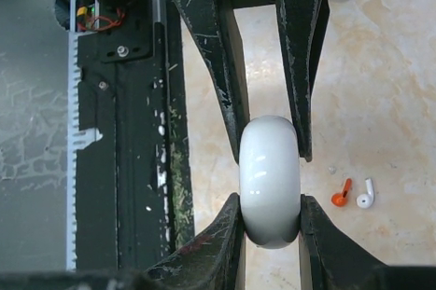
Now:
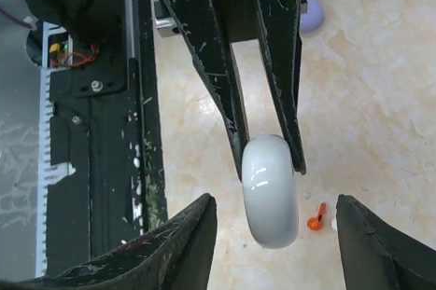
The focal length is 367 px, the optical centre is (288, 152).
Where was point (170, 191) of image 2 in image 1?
[194, 160]
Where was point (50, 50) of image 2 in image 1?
[78, 14]
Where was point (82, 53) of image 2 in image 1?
[108, 17]
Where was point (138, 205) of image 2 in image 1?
[163, 173]
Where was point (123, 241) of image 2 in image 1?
[148, 208]
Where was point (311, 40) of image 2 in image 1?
[343, 5]
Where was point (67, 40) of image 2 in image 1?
[94, 3]
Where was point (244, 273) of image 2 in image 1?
hidden
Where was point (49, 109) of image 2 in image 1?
[77, 74]
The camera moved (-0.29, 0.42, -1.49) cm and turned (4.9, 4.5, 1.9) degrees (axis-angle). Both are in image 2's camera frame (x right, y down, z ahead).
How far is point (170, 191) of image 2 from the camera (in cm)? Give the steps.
In image 1: (194, 160)
Lens distortion: small
With the camera's turn undone = (194, 160) rotated by (-4.9, -4.5, -1.9) degrees = (163, 196)
Disparity in x = 163 − 170 = -7 px, too small to triangulate
Depth by eye ≈ 43.6 cm
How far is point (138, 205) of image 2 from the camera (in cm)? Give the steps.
In image 1: (163, 173)
Lens distortion: small
With the camera's turn undone = (163, 173) rotated by (-4.9, -4.5, -1.9) degrees = (130, 211)
Disparity in x = 130 − 138 = -8 px, too small to triangulate
Depth by eye ≈ 43.4 cm
